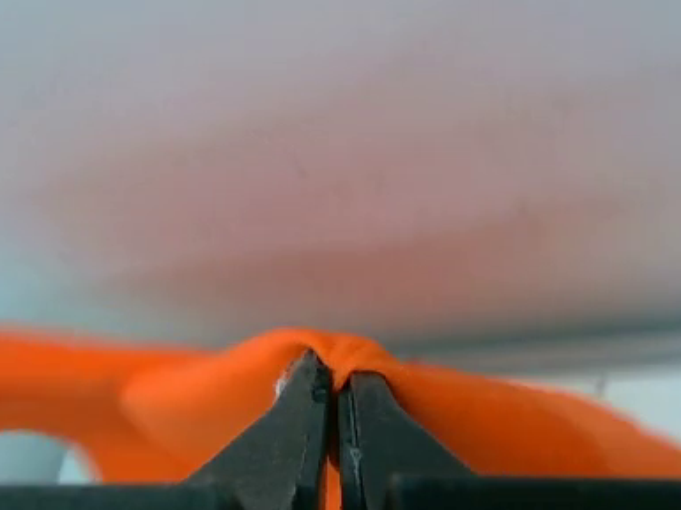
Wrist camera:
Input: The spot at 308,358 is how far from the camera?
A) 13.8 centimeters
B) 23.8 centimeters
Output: A
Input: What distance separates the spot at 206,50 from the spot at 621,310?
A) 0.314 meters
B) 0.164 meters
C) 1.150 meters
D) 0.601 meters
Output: A
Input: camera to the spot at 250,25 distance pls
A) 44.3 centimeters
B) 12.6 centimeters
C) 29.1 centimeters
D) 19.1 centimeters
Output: C
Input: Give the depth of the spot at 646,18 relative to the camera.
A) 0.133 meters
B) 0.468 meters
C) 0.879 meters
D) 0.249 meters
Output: D
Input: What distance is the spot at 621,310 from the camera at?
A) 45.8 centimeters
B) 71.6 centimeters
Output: A
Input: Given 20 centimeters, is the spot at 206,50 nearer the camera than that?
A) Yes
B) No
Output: B
